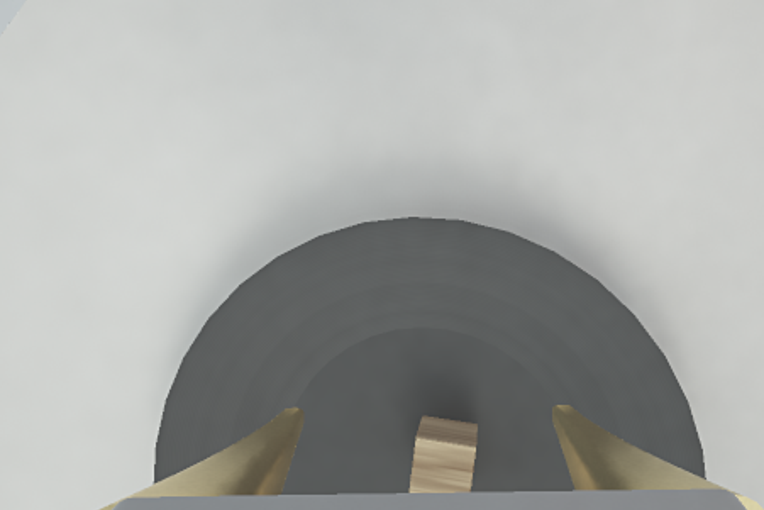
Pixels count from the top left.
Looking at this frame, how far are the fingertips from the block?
46 mm

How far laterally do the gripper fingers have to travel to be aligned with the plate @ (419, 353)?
Left: 3 mm

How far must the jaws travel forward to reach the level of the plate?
58 mm

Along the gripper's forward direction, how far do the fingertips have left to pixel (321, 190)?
76 mm

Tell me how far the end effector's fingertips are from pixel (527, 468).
77 mm

